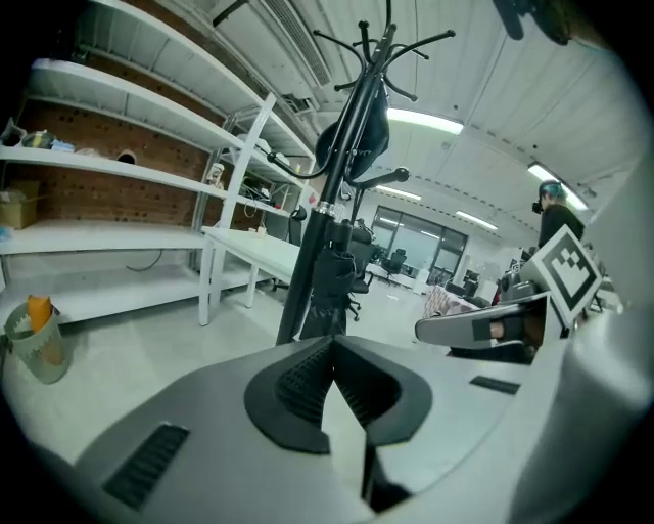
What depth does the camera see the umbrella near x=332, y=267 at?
Approx. 22.9 cm

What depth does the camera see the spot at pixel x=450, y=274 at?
Approx. 474.0 cm

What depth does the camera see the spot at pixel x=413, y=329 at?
Approx. 206.7 cm

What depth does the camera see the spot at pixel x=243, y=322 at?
Approx. 119.1 cm

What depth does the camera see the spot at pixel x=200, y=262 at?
Approx. 148.1 cm

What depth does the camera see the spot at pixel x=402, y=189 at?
Approx. 373.5 cm

